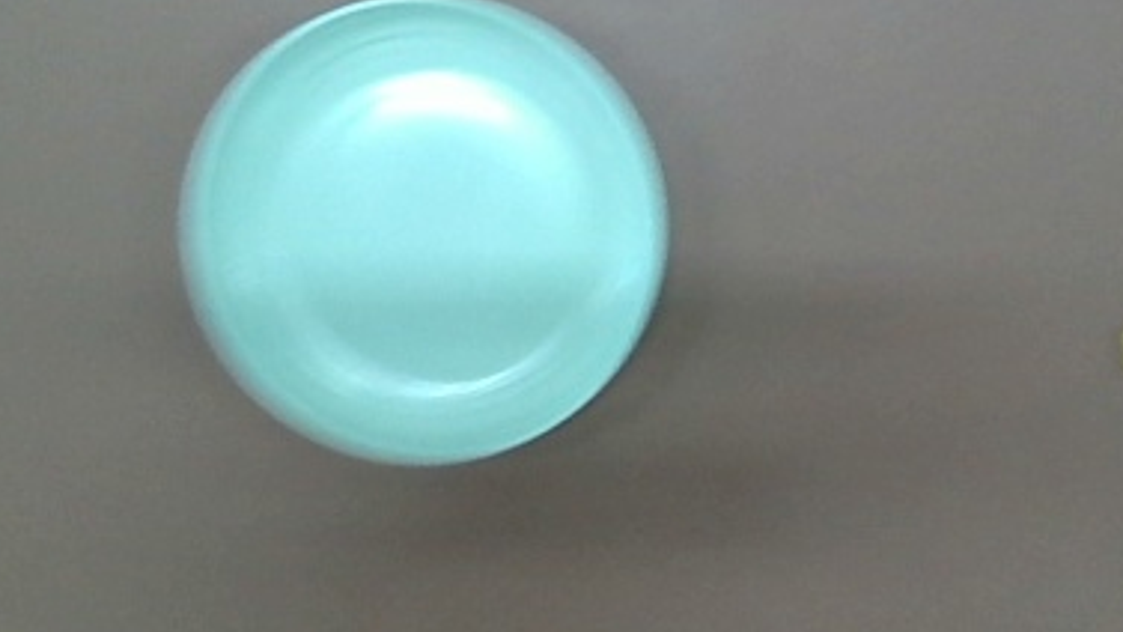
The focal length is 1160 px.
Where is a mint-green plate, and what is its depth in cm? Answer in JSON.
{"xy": [424, 195], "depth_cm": 50.4}
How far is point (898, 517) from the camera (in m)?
0.541
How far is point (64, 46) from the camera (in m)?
0.495
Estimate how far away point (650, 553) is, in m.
0.540
